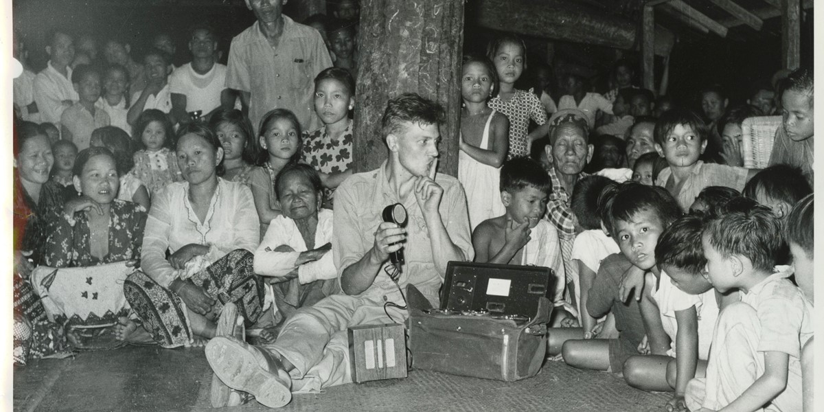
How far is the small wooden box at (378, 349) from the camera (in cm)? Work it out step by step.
Edges: (349, 353), (408, 353)
Actual size ≈ 26.7 cm
Size in the image = 408 - 349 = 59 px
Focal length ≈ 770 px
Distance = focal length · actual size / size in the image = 770 · 26.7 / 59 = 348.5 cm
